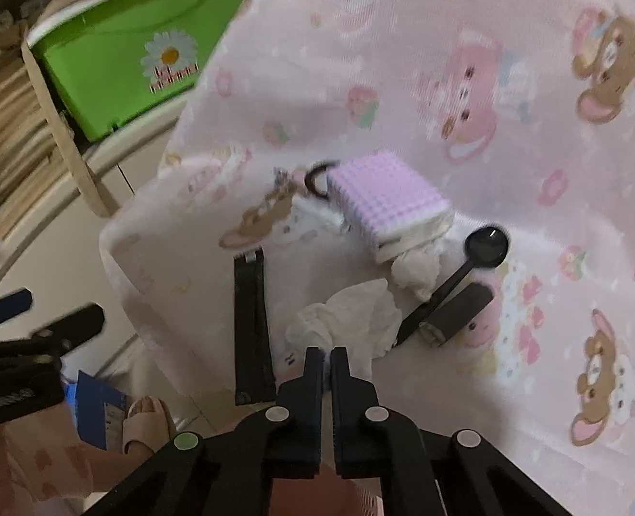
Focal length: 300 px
The 3D distance between the black strap @ column 253, row 331 and the black spoon @ column 469, row 259 comes to 0.141 m.
From the pink cartoon cloth @ column 541, row 114 to the crumpled white tissue @ column 349, row 313 it is 0.168 m.
The z-distance from the camera to the pink cartoon cloth @ column 541, row 114 is 0.125 m.
The purple checked pouch @ column 385, row 201 lies at a distance from the dark tube @ column 457, row 313 of about 0.074 m.
